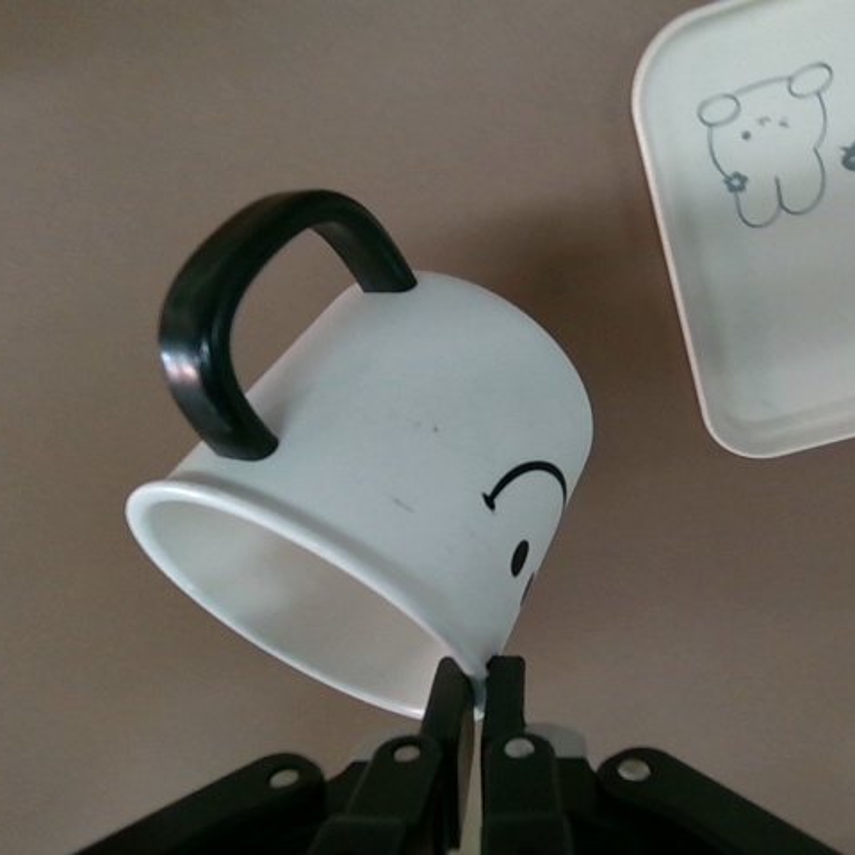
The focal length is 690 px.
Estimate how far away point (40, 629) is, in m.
0.454
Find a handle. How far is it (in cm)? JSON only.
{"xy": [205, 294], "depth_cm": 11.3}
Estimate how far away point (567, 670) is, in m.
0.459
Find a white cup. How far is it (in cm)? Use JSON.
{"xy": [371, 542], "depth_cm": 13.0}
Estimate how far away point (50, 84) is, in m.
0.313
